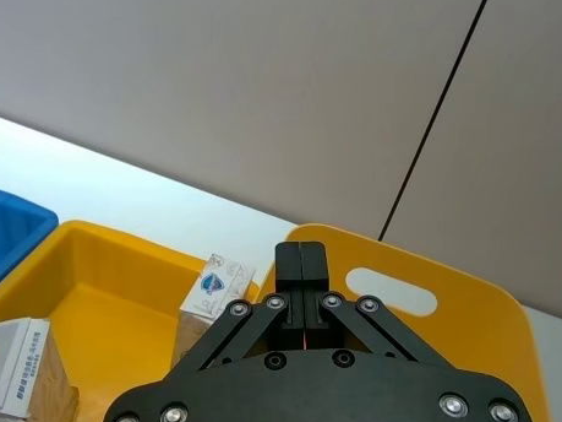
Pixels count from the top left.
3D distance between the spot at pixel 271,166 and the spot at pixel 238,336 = 432 millimetres
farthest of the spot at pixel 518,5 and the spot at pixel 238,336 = the spot at pixel 518,5
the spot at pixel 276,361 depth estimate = 125 millimetres
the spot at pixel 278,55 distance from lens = 485 millimetres
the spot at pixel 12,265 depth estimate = 367 millimetres
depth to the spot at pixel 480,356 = 411 millimetres
